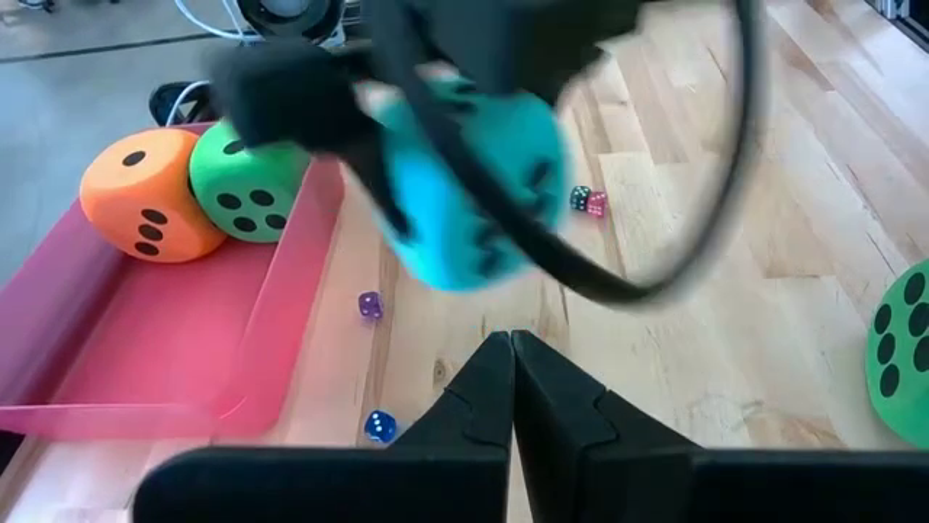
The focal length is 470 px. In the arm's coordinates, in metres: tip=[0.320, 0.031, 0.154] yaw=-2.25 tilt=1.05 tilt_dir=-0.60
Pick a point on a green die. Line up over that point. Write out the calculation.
Green die: pixel (248, 180)
Where the gripper would land: (535, 513)
Offset right in the picture: about -0.185 m
Offset up in the picture: about 0.207 m
Picture right, in the arm's axes = (cos(yaw), sin(yaw)) = (cos(-2.25), sin(-2.25)) = (-0.628, -0.778)
Picture up, in the arm's axes = (-sin(yaw), cos(yaw)) = (0.778, -0.628)
Move = offset right * picture right + offset up * picture up = -0.185 * (-0.628, -0.778) + 0.207 * (0.778, -0.628) = (0.277, 0.014) m
Target = tip + move = (0.320, 0.031) + (0.277, 0.014) = (0.597, 0.045) m
Distance to move = sqrt(0.277^2 + 0.014^2) = 0.277 m
Already lined up (within 0.02 m)? 0.277 >= 0.02, so no
